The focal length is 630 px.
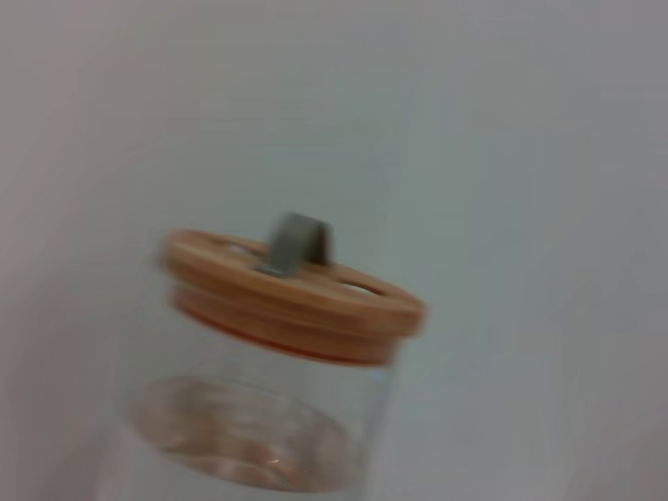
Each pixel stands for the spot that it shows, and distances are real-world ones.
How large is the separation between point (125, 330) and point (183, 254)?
19.1cm

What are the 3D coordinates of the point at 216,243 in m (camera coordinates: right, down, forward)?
(-0.058, -0.005, 0.334)

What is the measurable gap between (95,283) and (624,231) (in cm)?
45.8

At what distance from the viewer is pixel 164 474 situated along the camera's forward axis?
12.61 inches

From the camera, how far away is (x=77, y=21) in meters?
0.40

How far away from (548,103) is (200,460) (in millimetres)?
397

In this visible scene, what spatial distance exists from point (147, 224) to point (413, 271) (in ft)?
0.74

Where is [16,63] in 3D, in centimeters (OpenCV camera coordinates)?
(-18.7, -11.5, 38.6)

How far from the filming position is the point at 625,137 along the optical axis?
55.8 centimetres

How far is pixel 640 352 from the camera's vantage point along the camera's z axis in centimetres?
63.3

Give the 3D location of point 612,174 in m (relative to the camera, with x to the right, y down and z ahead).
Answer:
(0.251, -0.070, 0.566)

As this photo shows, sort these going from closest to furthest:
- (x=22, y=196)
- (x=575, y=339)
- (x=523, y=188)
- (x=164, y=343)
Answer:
(x=22, y=196) → (x=164, y=343) → (x=523, y=188) → (x=575, y=339)

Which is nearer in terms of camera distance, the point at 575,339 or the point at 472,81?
the point at 472,81

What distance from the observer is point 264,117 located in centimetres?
48.1

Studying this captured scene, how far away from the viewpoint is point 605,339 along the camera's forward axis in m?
0.62

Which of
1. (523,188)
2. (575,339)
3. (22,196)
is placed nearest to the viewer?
(22,196)

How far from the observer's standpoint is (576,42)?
0.52m

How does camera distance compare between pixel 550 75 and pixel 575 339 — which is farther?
pixel 575 339

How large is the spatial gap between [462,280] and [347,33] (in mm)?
229

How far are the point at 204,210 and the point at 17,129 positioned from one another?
0.435ft

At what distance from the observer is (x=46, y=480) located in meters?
0.46

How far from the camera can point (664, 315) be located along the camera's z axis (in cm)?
62.5
